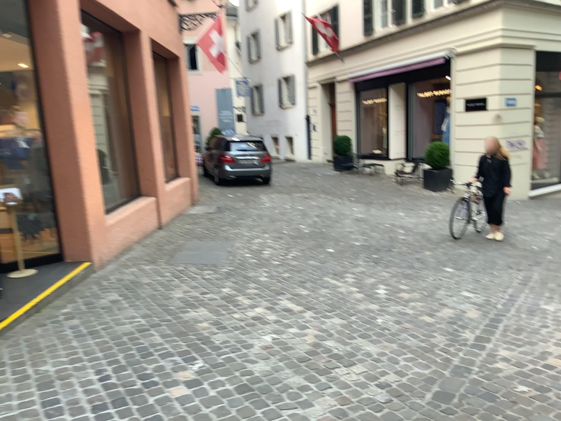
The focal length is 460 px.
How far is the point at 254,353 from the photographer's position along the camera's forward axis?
3.04m

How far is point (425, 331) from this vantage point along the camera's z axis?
3.52m

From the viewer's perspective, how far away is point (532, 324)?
365 centimetres

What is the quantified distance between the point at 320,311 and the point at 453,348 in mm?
1101

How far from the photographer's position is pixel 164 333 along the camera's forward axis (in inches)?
131

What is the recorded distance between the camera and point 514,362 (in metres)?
3.00

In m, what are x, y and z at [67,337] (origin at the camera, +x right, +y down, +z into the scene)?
(-1.44, 0.88, 3.21)

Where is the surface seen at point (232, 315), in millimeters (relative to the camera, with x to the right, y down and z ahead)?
(-349, 843, 3725)

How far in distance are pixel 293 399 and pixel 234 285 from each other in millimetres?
2153

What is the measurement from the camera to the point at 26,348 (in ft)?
9.88

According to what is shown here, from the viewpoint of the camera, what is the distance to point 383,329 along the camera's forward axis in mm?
3543

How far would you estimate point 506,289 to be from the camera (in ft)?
15.1

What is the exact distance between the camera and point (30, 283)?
4180 millimetres

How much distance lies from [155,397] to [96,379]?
0.42 meters

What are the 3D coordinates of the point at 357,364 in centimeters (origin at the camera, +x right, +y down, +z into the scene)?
(52, 97, 294)
